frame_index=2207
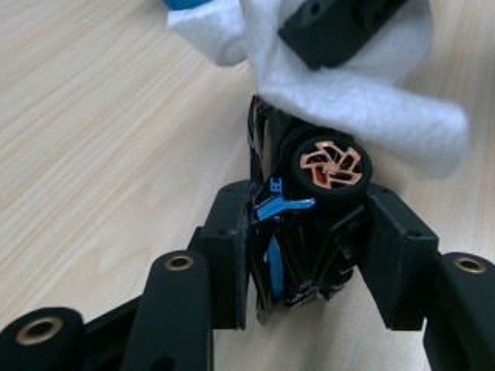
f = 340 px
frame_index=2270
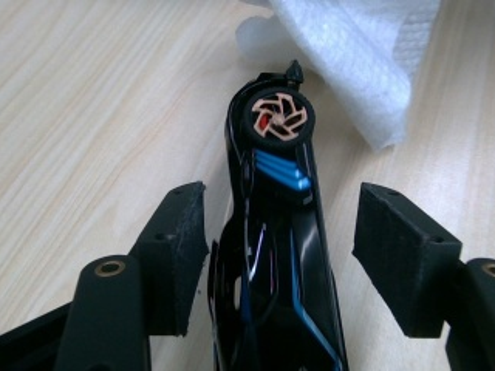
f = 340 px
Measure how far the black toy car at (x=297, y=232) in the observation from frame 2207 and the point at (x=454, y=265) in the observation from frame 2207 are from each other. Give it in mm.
33 mm
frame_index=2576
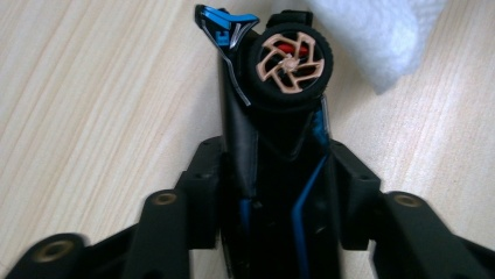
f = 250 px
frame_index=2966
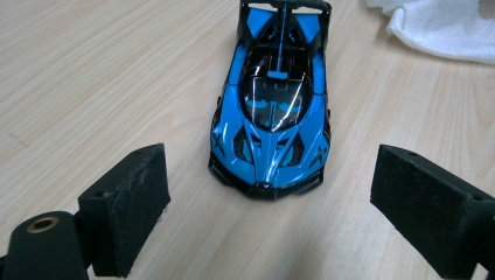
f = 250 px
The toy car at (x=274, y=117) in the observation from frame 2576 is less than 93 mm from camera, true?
Yes
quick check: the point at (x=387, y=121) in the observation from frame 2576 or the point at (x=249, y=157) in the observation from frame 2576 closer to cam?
The point at (x=249, y=157) in the observation from frame 2576
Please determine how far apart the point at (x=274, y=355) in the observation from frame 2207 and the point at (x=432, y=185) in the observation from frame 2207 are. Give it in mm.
106 mm
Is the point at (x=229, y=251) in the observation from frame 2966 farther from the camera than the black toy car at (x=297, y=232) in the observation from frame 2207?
Yes
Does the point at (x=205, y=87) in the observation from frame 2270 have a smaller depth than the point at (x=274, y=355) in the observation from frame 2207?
No
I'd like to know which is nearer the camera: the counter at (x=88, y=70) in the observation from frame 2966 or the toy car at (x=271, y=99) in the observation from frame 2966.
The toy car
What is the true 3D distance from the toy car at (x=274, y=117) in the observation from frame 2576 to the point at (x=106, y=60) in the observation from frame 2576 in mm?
135 mm
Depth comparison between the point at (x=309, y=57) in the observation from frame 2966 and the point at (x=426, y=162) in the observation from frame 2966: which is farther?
The point at (x=309, y=57) in the observation from frame 2966
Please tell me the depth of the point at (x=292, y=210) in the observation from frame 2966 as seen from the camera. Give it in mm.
142 mm
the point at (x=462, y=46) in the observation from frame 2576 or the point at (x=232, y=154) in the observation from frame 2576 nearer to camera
The point at (x=232, y=154) in the observation from frame 2576
